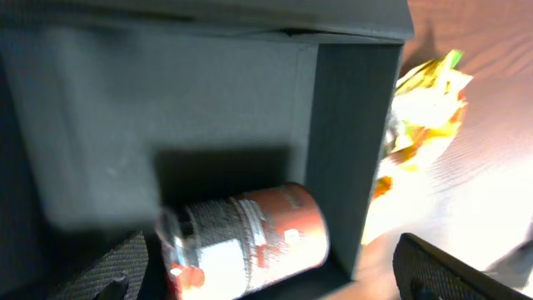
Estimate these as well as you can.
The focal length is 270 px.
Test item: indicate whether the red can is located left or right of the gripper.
Left.

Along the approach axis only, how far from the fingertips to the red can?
Approx. 2.0 in.

